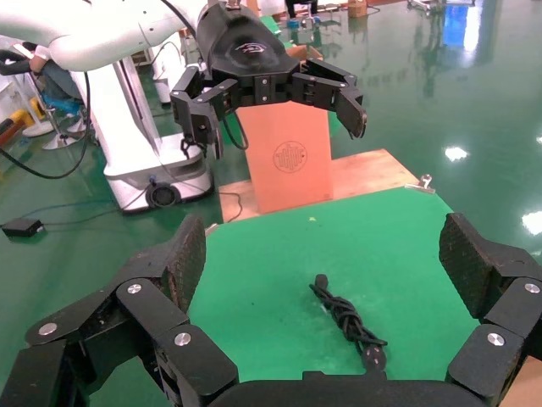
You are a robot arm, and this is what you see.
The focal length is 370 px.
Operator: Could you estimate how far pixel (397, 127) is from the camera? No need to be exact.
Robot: 2.2 metres.
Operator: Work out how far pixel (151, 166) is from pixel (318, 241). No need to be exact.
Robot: 1.4 metres.
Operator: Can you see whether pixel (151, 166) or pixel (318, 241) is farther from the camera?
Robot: Pixel (151, 166).
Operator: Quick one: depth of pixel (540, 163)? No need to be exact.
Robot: 1.7 metres.
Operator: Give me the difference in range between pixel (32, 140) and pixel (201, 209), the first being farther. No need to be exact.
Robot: 1.2 metres.
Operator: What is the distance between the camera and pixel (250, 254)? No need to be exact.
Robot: 0.8 metres.
